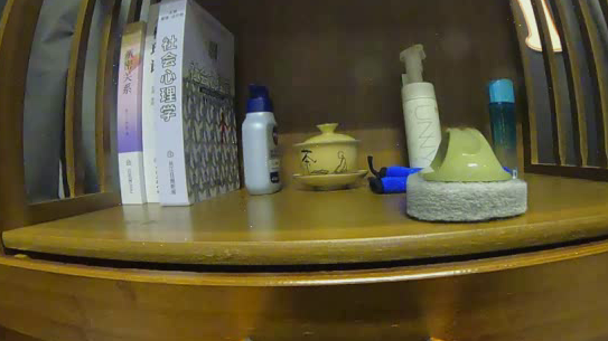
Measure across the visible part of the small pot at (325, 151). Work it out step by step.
Physical span ≈ 6.9 cm
Opposite edges: (296, 149), (357, 149)
Span in the image = 357 − 296 = 61 px
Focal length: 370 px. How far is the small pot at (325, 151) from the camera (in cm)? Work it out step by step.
Depth = focal length × physical span / span in the image = 370 × 6.9 / 61 = 41.9 cm
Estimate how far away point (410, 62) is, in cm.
44.6
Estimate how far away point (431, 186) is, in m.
0.203
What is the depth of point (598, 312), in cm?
14.1
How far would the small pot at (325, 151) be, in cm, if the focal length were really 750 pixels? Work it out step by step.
Depth = focal length × physical span / span in the image = 750 × 6.9 / 61 = 84.8 cm
